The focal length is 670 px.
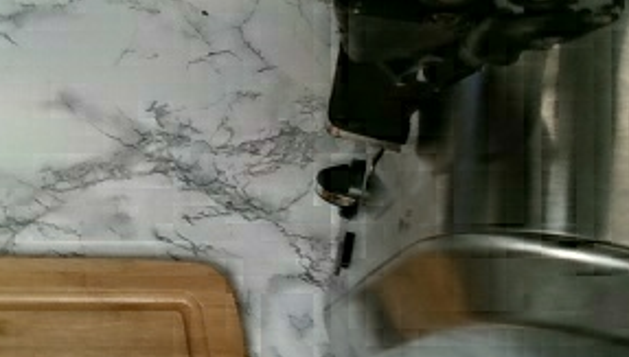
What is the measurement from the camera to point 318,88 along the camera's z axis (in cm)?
37.9

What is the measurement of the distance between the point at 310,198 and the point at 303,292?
0.050 meters

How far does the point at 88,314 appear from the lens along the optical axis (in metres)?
0.300

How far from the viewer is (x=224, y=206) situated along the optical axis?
1.137 ft

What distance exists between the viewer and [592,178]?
6.68 inches

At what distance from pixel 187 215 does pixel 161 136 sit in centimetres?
4.6

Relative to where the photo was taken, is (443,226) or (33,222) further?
(33,222)

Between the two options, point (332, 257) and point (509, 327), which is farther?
point (332, 257)

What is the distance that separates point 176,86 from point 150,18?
4.4 cm

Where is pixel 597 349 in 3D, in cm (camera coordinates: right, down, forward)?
(7.3, 4.5, 17.7)

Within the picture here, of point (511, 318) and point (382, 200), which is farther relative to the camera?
point (382, 200)

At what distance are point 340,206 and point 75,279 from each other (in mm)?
125

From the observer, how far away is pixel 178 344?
0.991 ft

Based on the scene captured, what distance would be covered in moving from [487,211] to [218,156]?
204mm

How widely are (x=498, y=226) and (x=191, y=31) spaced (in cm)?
25.3

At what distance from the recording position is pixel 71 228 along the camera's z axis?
33.1 cm

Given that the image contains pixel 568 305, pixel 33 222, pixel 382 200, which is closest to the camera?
pixel 568 305

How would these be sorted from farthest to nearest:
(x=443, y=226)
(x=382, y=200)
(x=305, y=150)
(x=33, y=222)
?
(x=305, y=150) → (x=33, y=222) → (x=382, y=200) → (x=443, y=226)

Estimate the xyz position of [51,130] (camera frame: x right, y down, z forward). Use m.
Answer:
(-0.135, -0.025, 0.347)

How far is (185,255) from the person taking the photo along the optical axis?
1.099ft

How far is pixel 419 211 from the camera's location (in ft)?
0.645

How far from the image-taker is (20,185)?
1.097 feet

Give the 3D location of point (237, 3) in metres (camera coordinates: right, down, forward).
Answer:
(-0.044, -0.100, 0.389)
